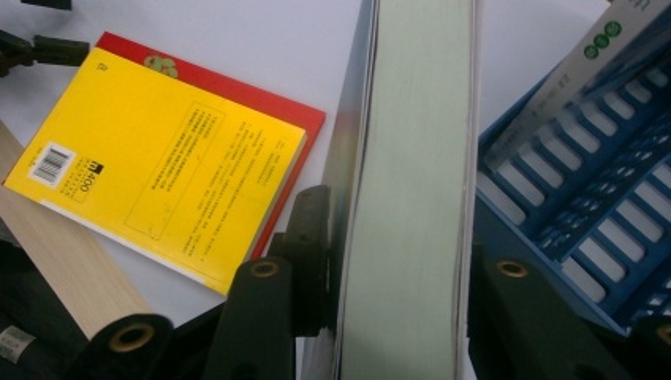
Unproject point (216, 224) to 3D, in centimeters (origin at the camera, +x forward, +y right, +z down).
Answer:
(27.4, -9.5, 2.7)

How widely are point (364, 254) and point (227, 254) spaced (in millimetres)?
226

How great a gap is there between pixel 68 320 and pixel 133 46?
30.9 centimetres

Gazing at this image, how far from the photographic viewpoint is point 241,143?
0.288 m

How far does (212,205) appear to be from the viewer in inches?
10.93

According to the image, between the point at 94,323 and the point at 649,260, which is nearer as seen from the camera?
the point at 649,260

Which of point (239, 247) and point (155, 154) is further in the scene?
point (155, 154)

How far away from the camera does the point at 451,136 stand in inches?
2.61

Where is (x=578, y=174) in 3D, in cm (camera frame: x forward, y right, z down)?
(29.2, 20.8, -1.3)

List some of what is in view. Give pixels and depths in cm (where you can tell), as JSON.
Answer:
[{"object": "blue file rack", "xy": [584, 182]}, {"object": "thick page block", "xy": [404, 197], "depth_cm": 6.6}]

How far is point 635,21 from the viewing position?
0.139 meters

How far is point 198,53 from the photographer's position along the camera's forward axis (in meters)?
0.342

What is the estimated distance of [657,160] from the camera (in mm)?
208

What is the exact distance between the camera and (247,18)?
0.350 m

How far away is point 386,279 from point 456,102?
3.7 centimetres

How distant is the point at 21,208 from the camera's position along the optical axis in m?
0.333

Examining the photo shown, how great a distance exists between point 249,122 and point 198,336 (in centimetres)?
24.9

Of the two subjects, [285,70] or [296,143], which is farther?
[285,70]
